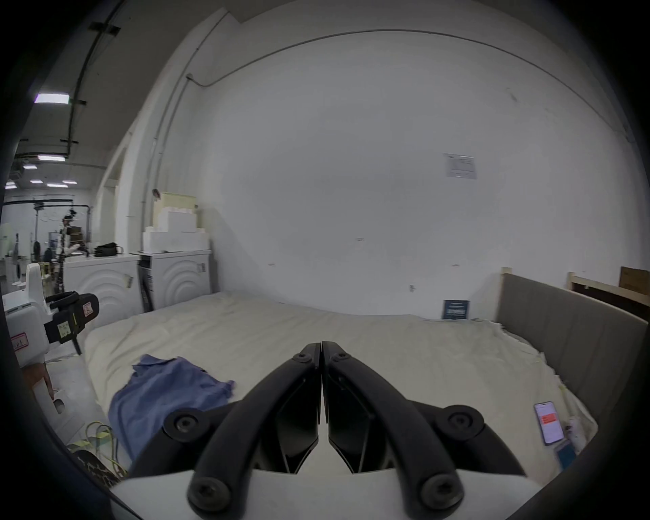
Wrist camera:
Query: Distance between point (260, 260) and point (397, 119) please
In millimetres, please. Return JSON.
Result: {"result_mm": 1426}
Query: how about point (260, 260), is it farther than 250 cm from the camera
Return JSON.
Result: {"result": false}
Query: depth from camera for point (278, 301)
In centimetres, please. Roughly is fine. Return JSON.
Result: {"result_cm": 139}
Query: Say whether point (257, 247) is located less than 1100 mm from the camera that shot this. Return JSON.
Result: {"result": false}
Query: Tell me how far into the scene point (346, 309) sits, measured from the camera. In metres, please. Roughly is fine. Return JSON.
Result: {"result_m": 1.23}
